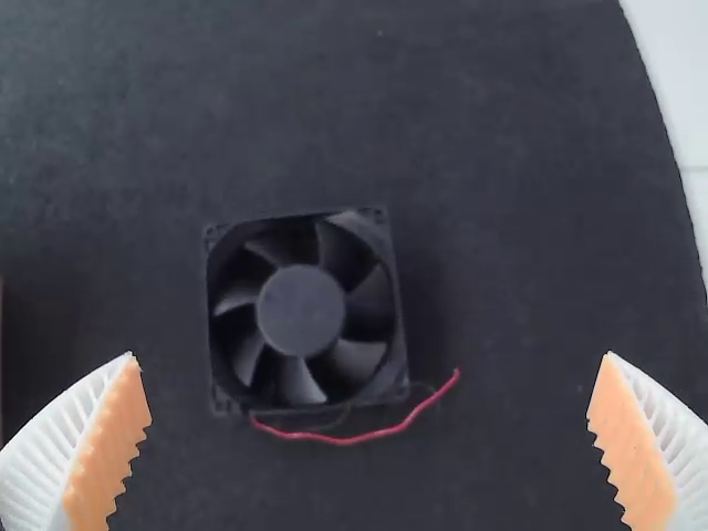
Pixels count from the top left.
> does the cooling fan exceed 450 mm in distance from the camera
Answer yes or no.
No.
